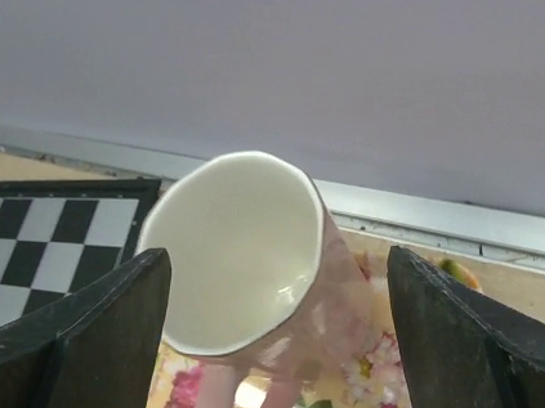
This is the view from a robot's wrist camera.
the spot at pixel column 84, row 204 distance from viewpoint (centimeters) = 37.8
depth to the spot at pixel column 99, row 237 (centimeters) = 35.7
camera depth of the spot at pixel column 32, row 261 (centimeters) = 37.4
